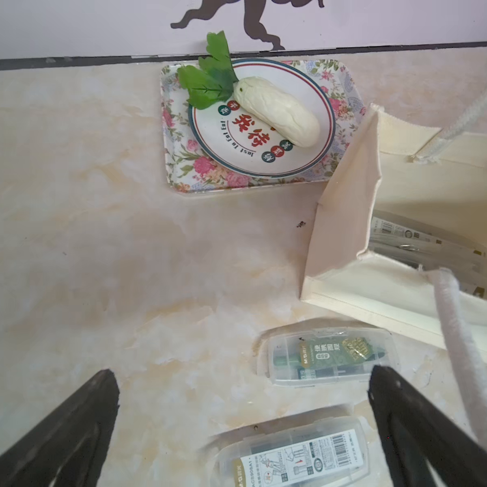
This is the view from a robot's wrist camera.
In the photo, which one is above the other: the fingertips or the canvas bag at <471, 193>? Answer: the canvas bag at <471, 193>
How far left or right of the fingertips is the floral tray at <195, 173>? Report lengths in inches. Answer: 2 inches to the left
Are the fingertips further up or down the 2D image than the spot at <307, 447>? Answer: up
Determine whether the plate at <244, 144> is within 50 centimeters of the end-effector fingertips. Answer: yes
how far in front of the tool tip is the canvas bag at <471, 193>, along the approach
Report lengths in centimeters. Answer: 17 centimeters
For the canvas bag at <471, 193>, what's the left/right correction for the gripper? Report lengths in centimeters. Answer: 21 centimeters to the right
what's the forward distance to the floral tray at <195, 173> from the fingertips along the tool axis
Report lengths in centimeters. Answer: 28 centimeters
